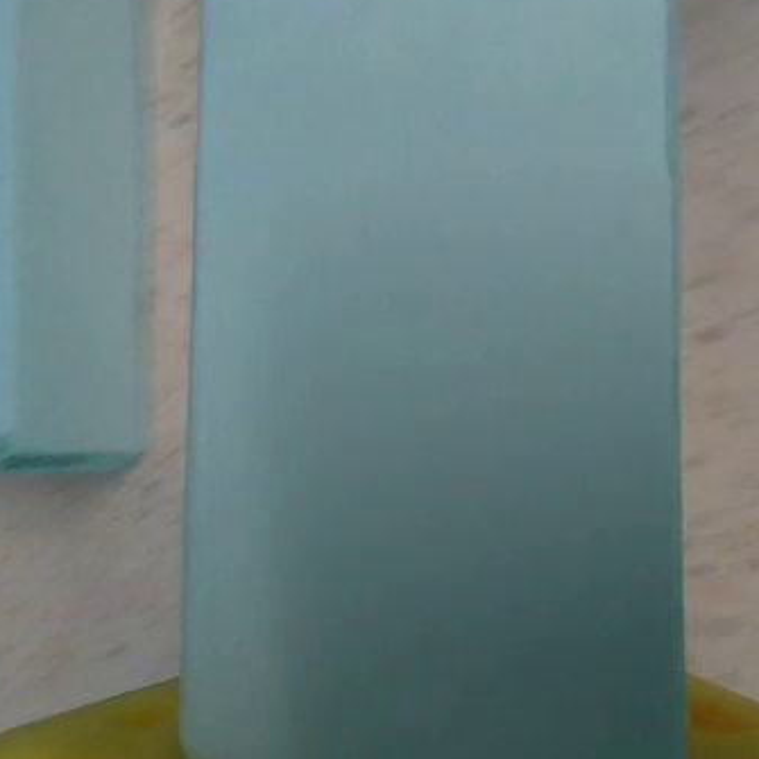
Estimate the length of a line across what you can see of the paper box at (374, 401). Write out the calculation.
Physical size ≈ 3.8 cm
Endpoints: (191, 401), (678, 401)
Apparent size = 678 − 191 = 487 px
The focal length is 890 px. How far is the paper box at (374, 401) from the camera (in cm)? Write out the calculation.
Distance = focal length × physical size / apparent size = 890 × 3.8 / 487 = 6.9 cm
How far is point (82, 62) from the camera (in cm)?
22.6
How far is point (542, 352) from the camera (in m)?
0.066
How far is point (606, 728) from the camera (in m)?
0.062
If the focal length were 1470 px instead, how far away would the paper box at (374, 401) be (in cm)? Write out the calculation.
Distance = focal length × physical size / apparent size = 1470 × 3.8 / 487 = 11.5 cm
